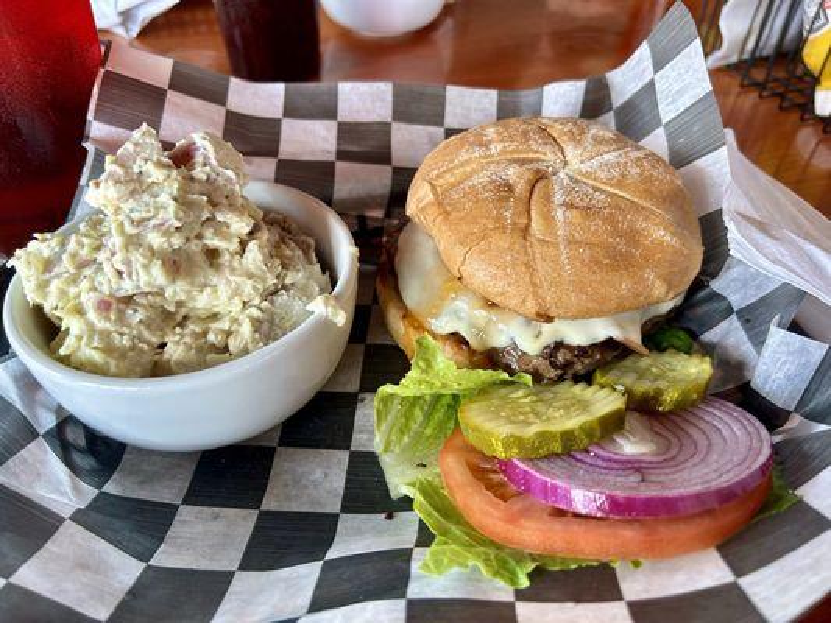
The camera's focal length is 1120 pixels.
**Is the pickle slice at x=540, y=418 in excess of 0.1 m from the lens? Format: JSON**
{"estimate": true}

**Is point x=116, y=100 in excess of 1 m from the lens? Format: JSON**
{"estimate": false}

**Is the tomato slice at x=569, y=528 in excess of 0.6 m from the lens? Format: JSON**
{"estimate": false}

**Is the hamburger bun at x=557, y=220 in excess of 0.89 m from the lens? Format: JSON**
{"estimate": false}

